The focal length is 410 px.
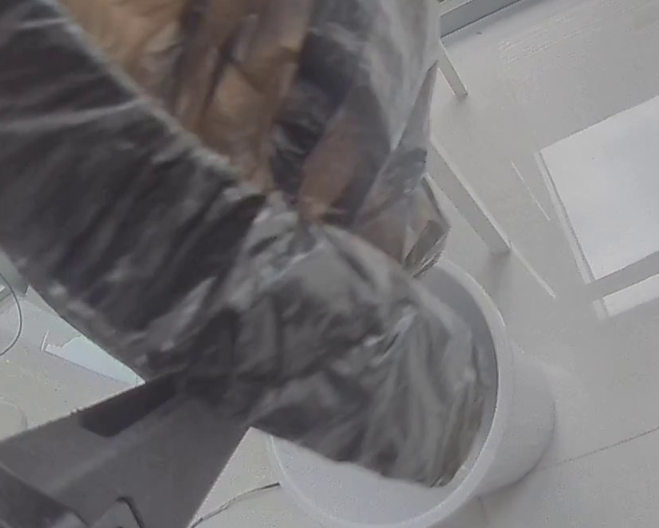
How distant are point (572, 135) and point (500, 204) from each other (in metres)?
0.163

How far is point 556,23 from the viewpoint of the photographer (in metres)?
0.663

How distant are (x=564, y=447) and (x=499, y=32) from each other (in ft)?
2.658

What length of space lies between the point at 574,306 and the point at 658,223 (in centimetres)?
15.6

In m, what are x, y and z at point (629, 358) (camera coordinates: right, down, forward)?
(0.323, 0.130, 0.400)

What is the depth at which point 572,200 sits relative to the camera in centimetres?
51.7

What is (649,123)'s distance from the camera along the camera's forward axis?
464 millimetres

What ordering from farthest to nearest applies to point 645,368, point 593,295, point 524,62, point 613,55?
1. point 524,62
2. point 613,55
3. point 593,295
4. point 645,368

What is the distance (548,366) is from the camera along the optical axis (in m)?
0.466

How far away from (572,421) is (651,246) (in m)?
0.235

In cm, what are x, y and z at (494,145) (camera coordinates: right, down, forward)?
(27.6, -19.5, 65.0)

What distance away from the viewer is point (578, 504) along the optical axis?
1.270 ft

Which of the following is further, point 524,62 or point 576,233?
point 524,62

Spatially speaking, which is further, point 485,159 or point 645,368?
point 485,159

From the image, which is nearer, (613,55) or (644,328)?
(644,328)

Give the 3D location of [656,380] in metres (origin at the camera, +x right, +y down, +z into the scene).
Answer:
(0.337, 0.155, 0.372)

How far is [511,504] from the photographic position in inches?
17.22

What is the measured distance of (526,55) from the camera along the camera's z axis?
68.4cm

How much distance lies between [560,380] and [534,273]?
0.148 metres

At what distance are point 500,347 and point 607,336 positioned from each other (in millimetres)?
249

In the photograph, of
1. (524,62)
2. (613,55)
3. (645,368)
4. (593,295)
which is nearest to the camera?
(645,368)

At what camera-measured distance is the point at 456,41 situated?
2.772ft

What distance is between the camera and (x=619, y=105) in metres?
0.509
